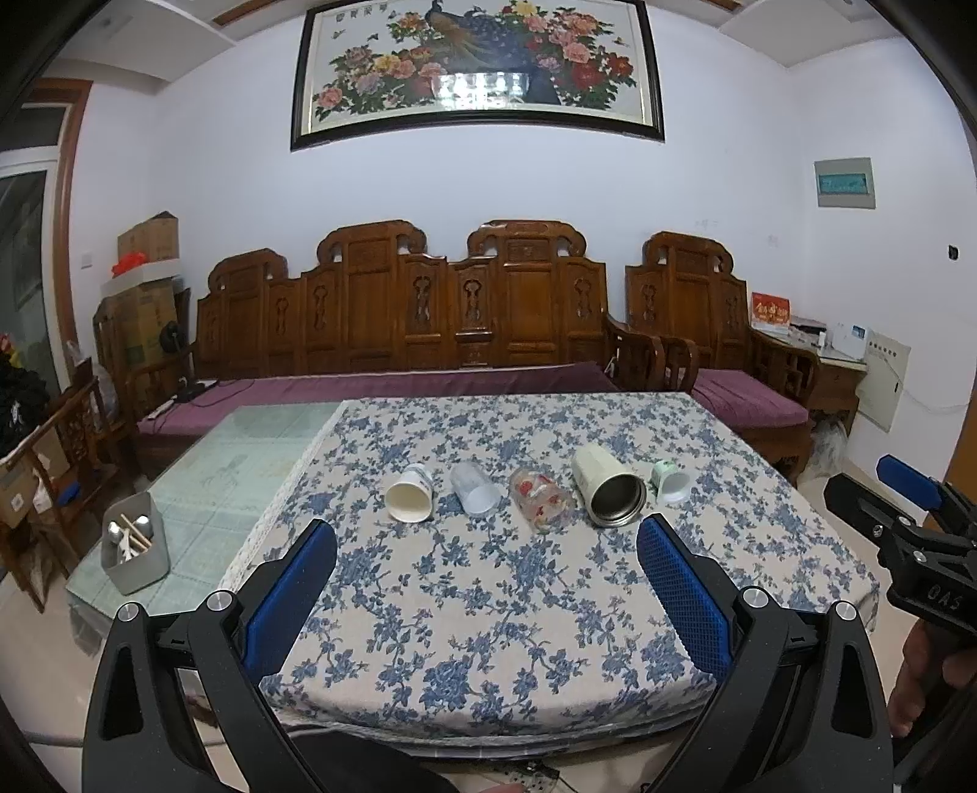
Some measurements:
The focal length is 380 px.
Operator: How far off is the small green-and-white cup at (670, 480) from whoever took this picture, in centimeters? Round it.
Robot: 55 cm
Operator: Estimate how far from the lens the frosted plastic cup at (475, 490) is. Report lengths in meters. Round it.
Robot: 0.56 m
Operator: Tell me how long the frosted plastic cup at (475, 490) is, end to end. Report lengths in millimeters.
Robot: 91 mm
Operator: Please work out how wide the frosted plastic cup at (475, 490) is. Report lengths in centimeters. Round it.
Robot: 6 cm
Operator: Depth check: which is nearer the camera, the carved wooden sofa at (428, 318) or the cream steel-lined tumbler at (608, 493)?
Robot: the cream steel-lined tumbler
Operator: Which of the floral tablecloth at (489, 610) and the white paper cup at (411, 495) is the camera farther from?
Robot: the white paper cup
